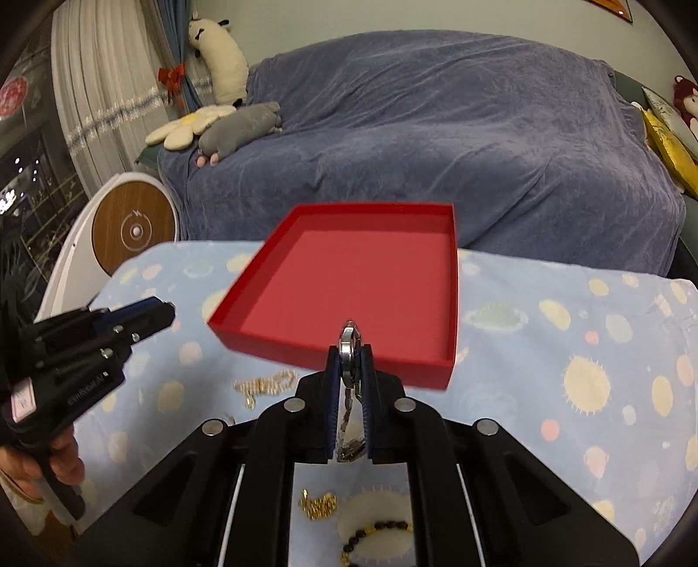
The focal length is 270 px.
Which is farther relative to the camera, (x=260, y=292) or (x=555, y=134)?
(x=555, y=134)

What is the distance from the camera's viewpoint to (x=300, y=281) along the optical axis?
1.150 feet

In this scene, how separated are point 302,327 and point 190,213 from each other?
111.7cm

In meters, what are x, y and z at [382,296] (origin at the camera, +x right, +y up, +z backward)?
(0.038, -0.016, -0.307)

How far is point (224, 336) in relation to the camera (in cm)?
25.9

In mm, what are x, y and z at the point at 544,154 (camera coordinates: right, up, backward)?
(596, 394, -591)

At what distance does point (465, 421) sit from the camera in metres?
0.187

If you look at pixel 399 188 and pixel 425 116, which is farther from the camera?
pixel 425 116

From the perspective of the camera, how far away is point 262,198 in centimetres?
92.0

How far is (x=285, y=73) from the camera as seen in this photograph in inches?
44.54

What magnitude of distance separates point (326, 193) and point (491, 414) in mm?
784

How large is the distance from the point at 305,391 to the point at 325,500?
0.147 metres

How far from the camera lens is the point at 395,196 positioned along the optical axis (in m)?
0.756

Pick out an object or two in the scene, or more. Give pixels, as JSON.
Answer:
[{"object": "silver metal watch", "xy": [349, 349]}, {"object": "dark bead bracelet", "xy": [379, 525]}, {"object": "gold chain", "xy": [264, 386]}]

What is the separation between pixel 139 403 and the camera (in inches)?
9.24

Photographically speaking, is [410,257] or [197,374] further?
[410,257]

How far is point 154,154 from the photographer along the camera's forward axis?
951 millimetres

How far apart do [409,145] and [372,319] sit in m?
0.639
